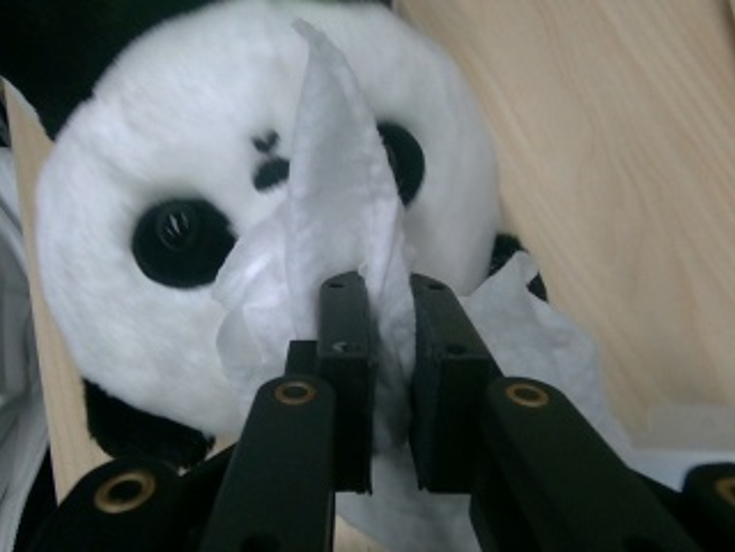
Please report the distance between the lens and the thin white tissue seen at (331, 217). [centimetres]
About 8.7cm.
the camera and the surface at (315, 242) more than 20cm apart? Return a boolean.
False
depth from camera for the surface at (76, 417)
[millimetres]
Approximately 194mm.
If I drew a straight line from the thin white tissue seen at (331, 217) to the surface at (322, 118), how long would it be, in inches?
Roughly 0.6in in a straight line.
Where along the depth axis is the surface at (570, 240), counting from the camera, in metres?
Roughly 0.205m.
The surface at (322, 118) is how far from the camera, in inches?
Its depth is about 3.2in.
